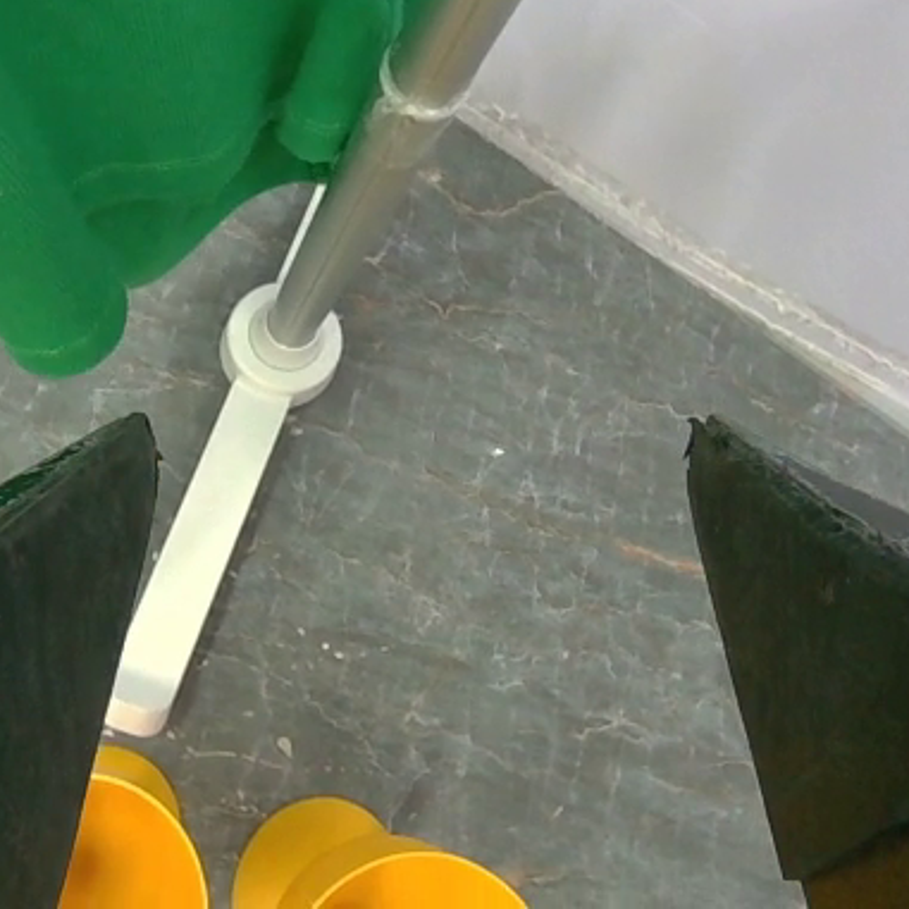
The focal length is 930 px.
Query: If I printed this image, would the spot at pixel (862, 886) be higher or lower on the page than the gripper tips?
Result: lower
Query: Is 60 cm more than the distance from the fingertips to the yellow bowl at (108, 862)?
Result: yep
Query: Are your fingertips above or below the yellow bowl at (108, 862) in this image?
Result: above
